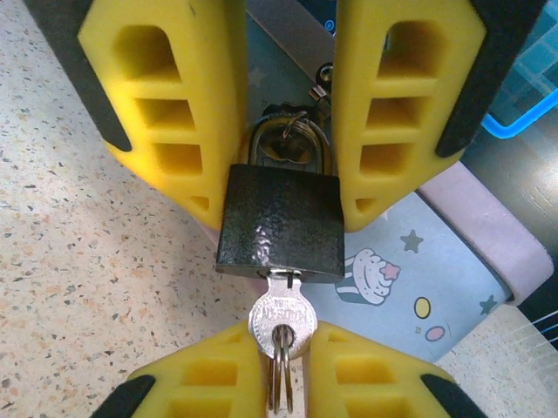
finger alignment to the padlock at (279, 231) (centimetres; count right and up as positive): [-0.2, 3.2]
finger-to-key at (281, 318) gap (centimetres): 1.5
